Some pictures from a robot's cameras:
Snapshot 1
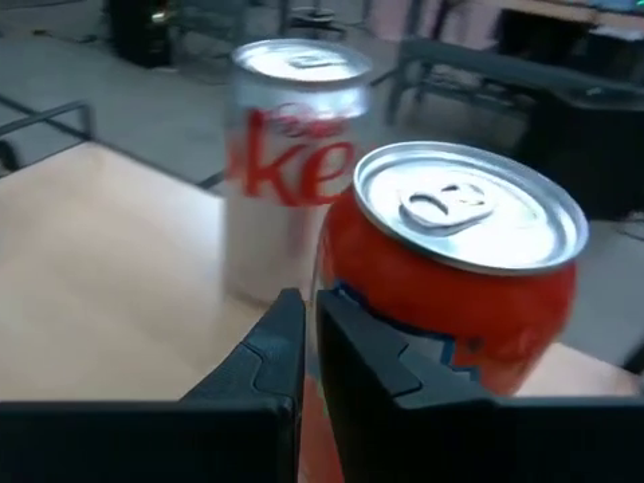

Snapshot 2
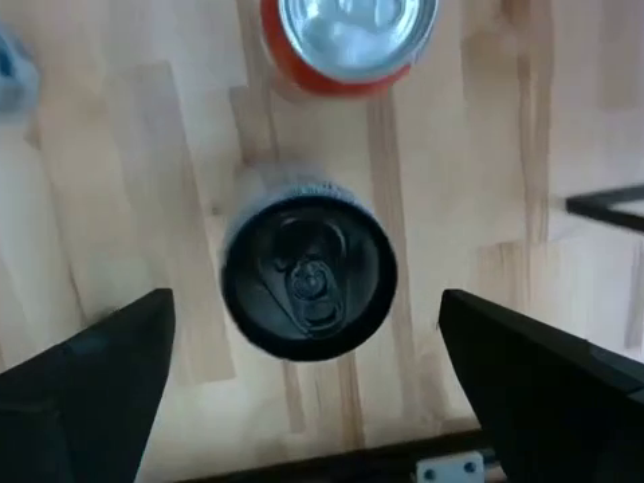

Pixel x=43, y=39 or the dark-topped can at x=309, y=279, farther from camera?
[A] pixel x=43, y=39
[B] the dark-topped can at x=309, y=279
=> A
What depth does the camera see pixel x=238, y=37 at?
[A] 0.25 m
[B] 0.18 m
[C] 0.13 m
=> A
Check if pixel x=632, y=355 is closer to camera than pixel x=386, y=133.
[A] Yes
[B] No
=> B
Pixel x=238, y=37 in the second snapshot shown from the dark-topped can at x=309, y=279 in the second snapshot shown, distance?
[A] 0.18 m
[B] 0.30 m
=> A
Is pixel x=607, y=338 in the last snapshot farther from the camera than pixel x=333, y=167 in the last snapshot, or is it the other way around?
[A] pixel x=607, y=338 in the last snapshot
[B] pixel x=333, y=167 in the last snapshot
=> A
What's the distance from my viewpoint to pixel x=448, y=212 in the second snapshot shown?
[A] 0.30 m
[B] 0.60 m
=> A
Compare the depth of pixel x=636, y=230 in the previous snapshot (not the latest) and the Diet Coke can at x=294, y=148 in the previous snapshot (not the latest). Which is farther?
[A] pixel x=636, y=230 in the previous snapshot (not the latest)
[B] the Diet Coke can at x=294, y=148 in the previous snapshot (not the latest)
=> A
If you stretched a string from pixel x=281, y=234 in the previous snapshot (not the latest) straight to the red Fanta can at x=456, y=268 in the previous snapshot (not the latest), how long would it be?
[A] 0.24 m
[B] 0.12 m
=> B
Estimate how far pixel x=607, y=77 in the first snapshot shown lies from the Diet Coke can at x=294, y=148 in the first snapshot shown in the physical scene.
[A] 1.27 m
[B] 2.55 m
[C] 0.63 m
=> B
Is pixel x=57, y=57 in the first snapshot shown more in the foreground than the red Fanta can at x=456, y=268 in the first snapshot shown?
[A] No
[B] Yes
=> A
